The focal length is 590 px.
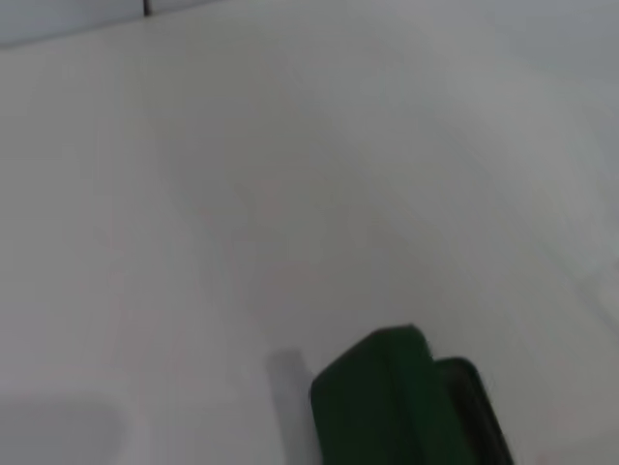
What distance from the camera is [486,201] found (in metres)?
0.393

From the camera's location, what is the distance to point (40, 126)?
375mm

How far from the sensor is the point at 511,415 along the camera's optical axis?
12.67 inches

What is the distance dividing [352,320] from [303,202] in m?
0.083

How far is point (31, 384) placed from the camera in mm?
298

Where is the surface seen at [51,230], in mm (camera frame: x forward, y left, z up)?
(341, 144, 3)

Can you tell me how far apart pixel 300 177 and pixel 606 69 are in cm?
27.9

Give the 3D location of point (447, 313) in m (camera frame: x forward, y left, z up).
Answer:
(0.347, -0.085, -0.046)

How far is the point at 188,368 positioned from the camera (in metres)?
0.313

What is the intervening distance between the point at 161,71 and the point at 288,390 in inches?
9.37

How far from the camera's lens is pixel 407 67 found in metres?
0.446

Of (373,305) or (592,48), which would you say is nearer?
(373,305)

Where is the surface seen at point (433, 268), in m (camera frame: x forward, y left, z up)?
(0.362, -0.080, -0.021)

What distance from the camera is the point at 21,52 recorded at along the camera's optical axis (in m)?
0.404

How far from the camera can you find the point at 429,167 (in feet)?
1.315

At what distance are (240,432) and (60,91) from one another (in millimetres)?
250

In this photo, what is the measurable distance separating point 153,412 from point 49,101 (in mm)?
215

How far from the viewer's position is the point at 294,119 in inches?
15.98

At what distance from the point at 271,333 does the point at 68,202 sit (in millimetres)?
144

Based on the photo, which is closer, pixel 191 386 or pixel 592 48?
pixel 191 386

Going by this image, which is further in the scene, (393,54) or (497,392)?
(393,54)
